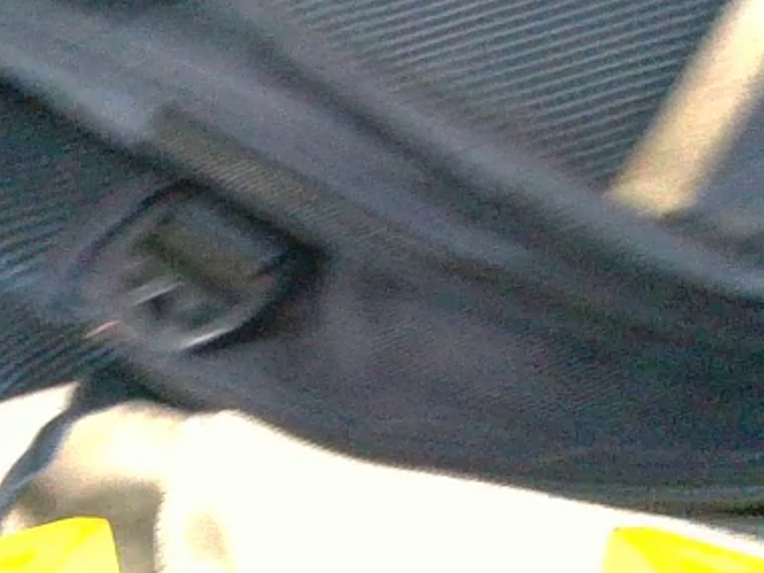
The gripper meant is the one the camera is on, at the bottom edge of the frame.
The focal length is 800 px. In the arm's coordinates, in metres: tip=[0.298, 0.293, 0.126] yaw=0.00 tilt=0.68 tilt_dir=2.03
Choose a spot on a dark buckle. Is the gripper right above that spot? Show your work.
Dark buckle: pixel (190, 271)
Spot straight below the gripper: (512, 477)
Gap right in the image ≈ -0.055 m
Gap up in the image ≈ 0.045 m
Image right, in the arm's axes = (cos(yaw), sin(yaw)) = (cos(0.00), sin(0.00)) = (1.000, 0.000)
Image up, in the arm's axes = (-sin(yaw), cos(yaw)) = (0.000, 1.000)
Move = gap right × image right + gap up × image up = -0.055 × (1.000, 0.000) + 0.045 × (0.000, 1.000) = (-0.055, 0.045) m
Target = tip + move = (0.298, 0.293) + (-0.055, 0.045) = (0.243, 0.338) m
Length of the move = √((-0.055)² + 0.045²) = 0.071 m
Lined up (within 0.02 m)? 0.071 ≥ 0.02, so no
